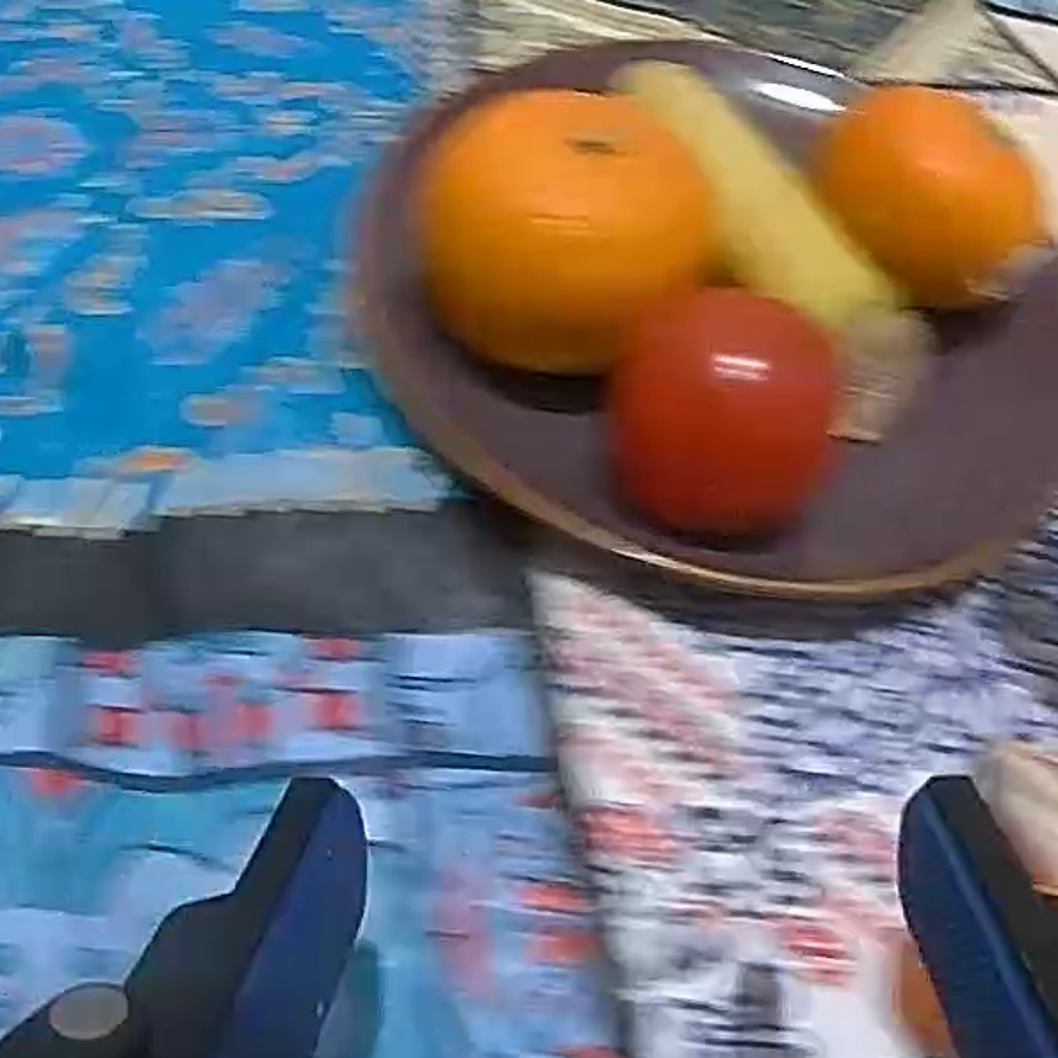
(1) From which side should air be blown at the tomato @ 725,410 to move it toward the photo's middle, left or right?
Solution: right
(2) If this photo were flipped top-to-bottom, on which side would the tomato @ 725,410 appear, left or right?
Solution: right
